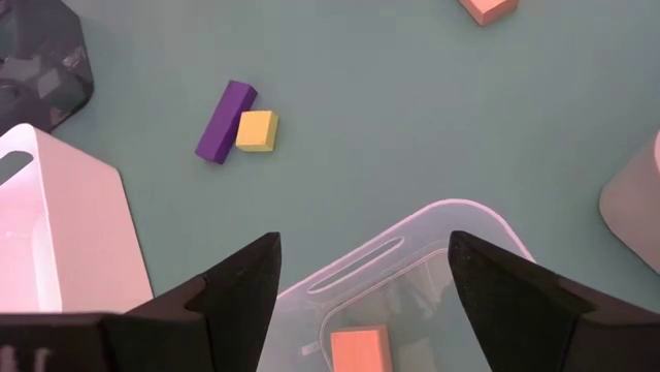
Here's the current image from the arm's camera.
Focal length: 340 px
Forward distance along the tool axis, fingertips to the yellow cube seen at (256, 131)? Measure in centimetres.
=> ~18.6 centimetres
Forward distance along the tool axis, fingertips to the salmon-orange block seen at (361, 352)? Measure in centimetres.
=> ~4.9 centimetres
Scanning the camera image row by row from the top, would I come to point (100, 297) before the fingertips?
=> No
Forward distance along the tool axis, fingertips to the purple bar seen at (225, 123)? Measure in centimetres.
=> ~20.1 centimetres
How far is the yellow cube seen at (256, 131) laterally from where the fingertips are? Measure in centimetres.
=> 7.4 centimetres to the left
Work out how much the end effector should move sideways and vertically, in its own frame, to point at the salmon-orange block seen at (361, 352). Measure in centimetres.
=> 0.7 centimetres to the right; 9.9 centimetres down
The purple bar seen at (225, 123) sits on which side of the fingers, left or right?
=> Left
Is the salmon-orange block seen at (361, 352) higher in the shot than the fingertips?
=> No
